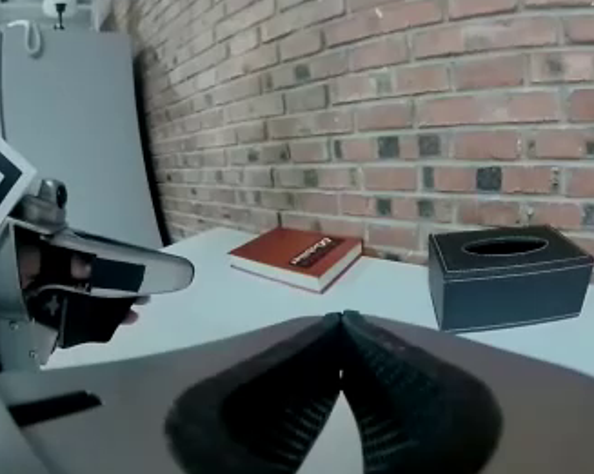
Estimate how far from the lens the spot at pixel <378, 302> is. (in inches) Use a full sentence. From the lens, the spot at pixel <378, 302> is about 16.7in away.
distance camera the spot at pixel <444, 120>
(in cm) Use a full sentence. Measured from the camera, the spot at pixel <444, 120> is 37.3cm away.
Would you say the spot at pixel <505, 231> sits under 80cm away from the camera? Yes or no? yes
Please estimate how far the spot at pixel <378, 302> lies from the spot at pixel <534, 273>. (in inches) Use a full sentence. In the real scene, the spot at pixel <378, 302> and the spot at pixel <534, 273> are separated by 9.0in, point to point.
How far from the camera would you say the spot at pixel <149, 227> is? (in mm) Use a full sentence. The depth of the spot at pixel <149, 227> is 1079mm.
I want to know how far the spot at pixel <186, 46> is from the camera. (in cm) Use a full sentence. In this image, the depth of the spot at pixel <186, 46> is roughly 72.9cm.
